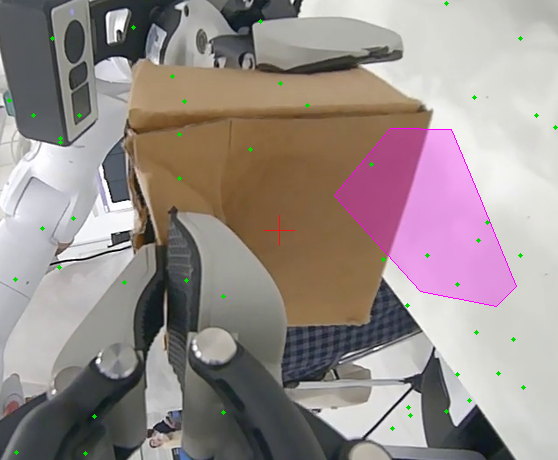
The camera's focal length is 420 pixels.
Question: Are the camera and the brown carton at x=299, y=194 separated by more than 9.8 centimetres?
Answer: Yes

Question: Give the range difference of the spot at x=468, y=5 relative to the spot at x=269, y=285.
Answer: 17.9 centimetres

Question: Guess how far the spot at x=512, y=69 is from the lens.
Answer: 26.6 centimetres

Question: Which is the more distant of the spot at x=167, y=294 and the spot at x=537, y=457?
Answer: The spot at x=537, y=457

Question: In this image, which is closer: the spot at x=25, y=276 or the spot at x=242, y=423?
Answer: The spot at x=242, y=423

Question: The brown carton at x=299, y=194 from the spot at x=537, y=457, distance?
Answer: 29.5 centimetres

